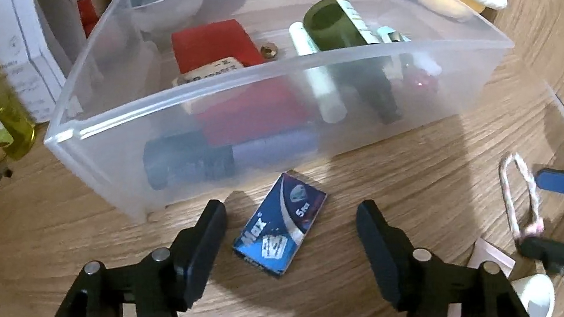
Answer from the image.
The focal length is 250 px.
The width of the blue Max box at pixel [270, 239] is 3 centimeters.
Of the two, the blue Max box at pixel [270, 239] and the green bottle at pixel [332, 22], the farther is the green bottle.
